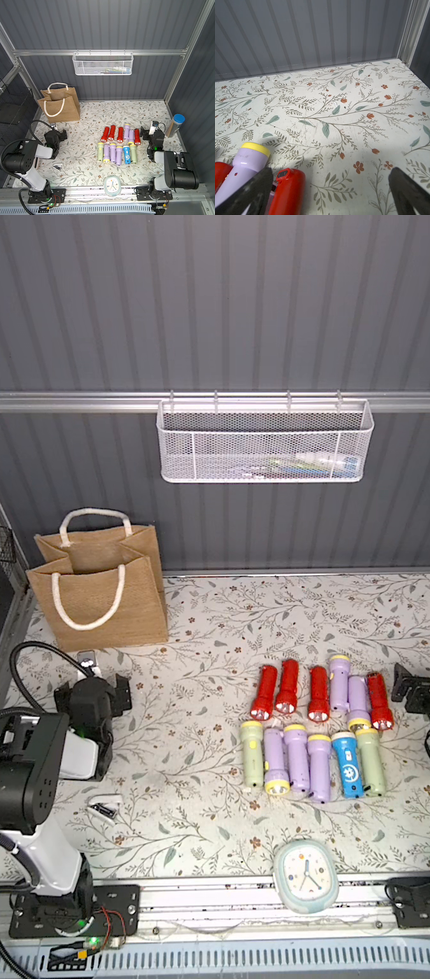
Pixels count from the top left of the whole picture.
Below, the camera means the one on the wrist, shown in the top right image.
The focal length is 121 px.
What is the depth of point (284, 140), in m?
0.24
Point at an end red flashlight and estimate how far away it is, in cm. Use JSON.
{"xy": [288, 188], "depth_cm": 15.4}
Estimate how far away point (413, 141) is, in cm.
21.2
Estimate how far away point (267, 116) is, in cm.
28.8
